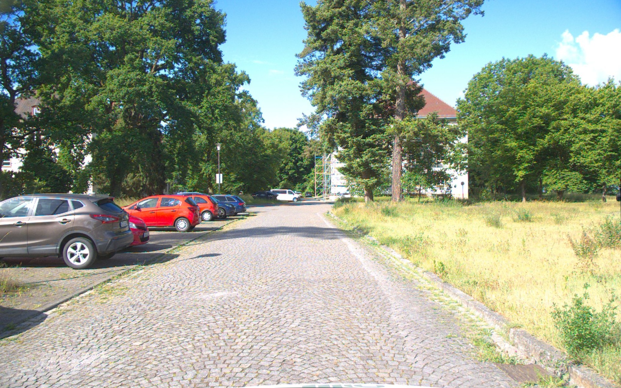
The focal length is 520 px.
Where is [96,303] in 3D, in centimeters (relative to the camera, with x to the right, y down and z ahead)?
(-338, 165, 803)

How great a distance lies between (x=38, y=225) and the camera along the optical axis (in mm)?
11430

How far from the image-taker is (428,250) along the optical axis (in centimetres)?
1219

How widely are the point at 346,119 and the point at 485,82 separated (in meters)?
30.4

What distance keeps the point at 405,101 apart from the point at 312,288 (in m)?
39.1

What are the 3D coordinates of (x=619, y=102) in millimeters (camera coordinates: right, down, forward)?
(24775, -6843, 42623)

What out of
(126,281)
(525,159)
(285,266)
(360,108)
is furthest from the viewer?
(525,159)

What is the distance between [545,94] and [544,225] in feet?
96.0

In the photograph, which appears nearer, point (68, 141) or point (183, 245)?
point (183, 245)

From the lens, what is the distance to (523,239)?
609 inches

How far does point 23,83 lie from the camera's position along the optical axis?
43.7 metres

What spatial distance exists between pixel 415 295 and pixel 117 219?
708cm

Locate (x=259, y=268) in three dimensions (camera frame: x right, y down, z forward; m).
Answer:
(-1.16, 1.52, 10.78)

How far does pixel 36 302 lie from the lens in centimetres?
817

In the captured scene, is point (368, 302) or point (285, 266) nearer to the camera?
point (368, 302)

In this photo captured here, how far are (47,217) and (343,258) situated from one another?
6711 millimetres

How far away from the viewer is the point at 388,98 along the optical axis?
154ft

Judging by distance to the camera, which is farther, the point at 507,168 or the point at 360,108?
the point at 507,168

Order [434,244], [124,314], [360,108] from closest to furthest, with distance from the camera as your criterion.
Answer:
[124,314]
[434,244]
[360,108]

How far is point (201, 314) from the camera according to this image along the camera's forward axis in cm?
683

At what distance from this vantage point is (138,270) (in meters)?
11.6

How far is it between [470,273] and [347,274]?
90.1 inches

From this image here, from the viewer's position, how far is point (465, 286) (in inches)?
323
